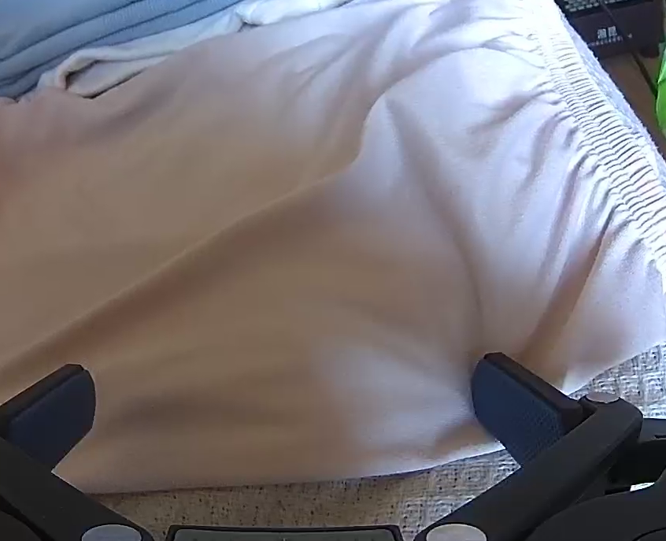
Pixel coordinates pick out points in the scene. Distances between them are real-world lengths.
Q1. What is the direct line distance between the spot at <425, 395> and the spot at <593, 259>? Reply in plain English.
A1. As the crow flies, the spot at <425, 395> to the spot at <593, 259> is 5.7 cm.

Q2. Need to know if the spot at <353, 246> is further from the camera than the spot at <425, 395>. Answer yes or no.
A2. yes

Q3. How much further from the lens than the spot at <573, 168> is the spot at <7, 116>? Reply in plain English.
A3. How much farther the spot at <7, 116> is than the spot at <573, 168> from the camera: 14.1 cm.

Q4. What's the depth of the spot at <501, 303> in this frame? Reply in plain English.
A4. In camera coordinates, the spot at <501, 303> has a depth of 14.7 cm.

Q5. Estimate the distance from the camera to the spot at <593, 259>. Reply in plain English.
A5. From the viewpoint of this photo, the spot at <593, 259> is 14.6 cm away.

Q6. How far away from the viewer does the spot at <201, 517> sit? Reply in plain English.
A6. Measured from the camera, the spot at <201, 517> is 13.4 cm away.

